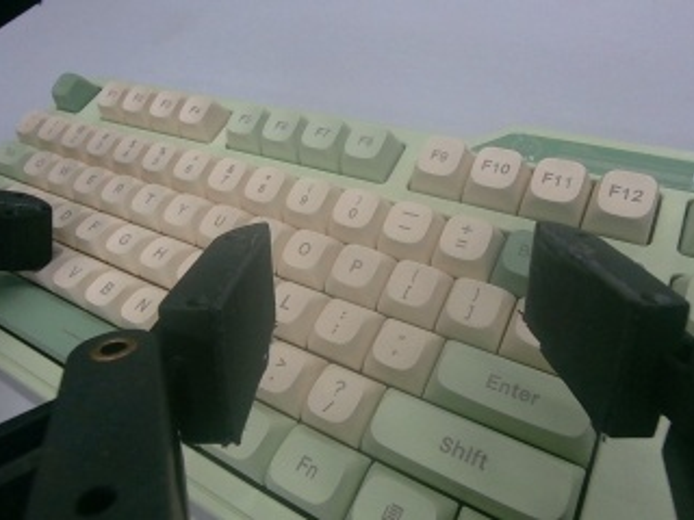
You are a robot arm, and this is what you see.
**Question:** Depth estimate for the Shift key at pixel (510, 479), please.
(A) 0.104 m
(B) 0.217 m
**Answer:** (A)

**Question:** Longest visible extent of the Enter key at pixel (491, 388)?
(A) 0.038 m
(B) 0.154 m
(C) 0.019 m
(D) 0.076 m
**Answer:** (A)

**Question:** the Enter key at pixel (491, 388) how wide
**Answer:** 0.017 m

